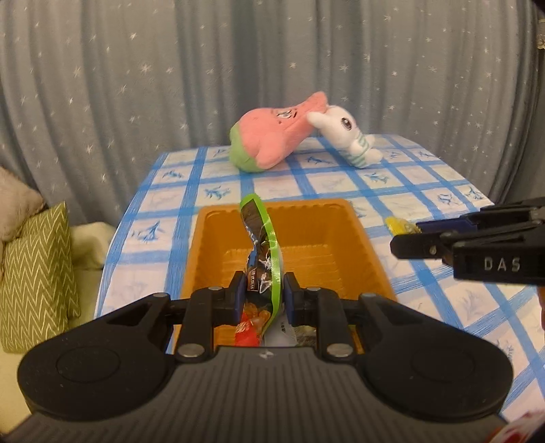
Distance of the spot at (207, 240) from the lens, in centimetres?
32.1

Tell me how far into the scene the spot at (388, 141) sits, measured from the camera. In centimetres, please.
71.6

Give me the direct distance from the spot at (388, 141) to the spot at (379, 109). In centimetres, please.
15.5

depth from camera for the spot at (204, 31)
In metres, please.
0.549

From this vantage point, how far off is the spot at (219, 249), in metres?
0.361

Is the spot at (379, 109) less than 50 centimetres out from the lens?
Nope

